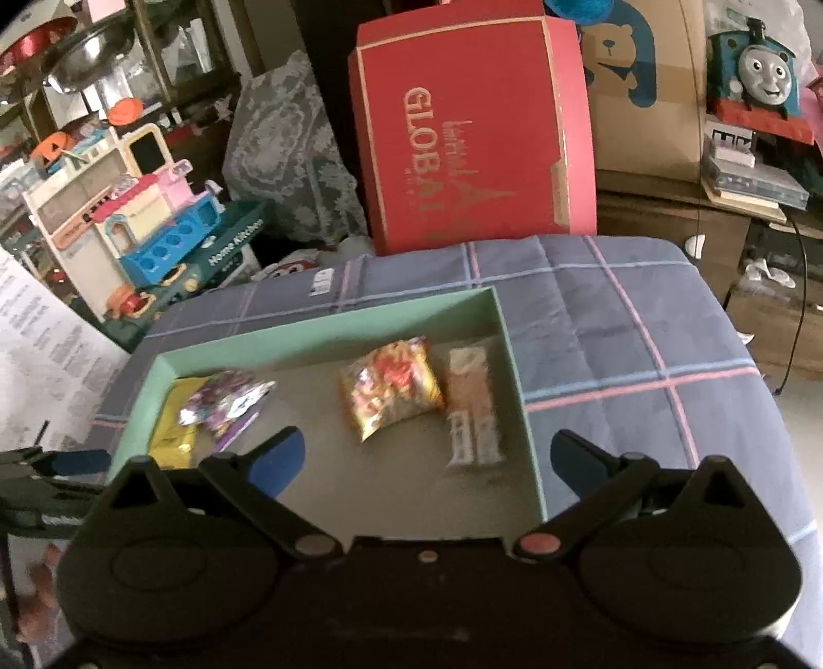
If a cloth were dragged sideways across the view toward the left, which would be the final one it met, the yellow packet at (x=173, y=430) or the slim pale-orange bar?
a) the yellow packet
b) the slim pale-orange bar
a) the yellow packet

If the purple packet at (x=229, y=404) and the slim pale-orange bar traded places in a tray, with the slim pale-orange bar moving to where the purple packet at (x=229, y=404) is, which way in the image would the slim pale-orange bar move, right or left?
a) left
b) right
a) left

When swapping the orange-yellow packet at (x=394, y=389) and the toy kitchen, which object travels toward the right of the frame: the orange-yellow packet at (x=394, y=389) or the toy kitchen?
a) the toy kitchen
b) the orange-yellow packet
a) the toy kitchen

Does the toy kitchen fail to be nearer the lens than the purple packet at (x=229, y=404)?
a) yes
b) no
a) yes

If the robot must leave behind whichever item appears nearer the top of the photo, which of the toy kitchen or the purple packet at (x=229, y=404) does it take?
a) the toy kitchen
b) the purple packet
b) the purple packet

